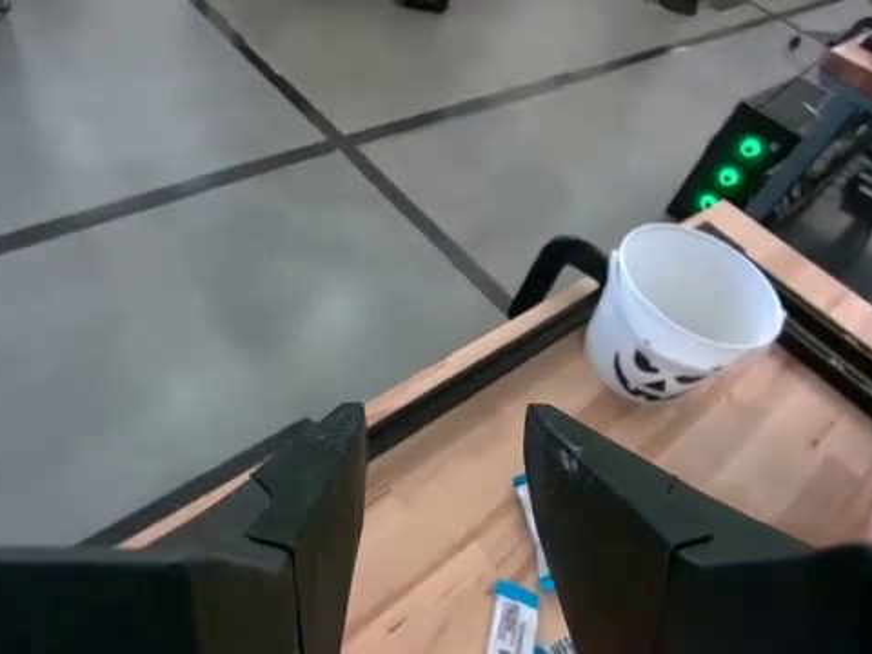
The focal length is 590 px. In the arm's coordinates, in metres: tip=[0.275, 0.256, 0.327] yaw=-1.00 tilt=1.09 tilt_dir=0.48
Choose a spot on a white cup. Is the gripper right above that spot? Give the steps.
White cup: pixel (674, 351)
Spot straight below the gripper: below the image
Error right in the image ≈ 0.263 m
Error up in the image ≈ 0.254 m
Image right, in the arm's axes = (cos(yaw), sin(yaw)) = (cos(-1.00), sin(-1.00)) = (0.540, -0.841)
Image up, in the arm's axes = (-sin(yaw), cos(yaw)) = (0.841, 0.540)
Move = error right · image right + error up · image up = 0.263 · (0.540, -0.841) + 0.254 · (0.841, 0.540) = (0.356, -0.084) m
New position = tip + move = (0.275, 0.256) + (0.356, -0.084) = (0.631, 0.172) m
Length of the move = √(0.356² + (-0.084)²) = 0.366 m
Lined up (within 0.02 m)? 0.366 ≥ 0.02, so no
